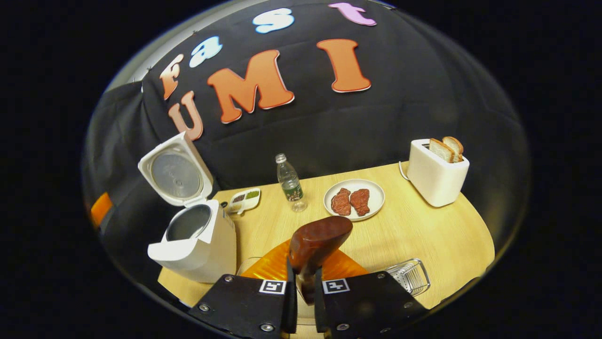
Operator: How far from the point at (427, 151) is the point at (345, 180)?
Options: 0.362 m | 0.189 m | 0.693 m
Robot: 0.362 m
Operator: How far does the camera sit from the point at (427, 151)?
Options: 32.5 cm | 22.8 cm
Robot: 32.5 cm
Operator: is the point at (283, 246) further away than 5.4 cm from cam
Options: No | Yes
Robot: Yes
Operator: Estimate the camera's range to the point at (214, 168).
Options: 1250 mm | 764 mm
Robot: 764 mm
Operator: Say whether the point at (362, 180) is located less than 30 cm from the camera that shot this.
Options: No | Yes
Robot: No
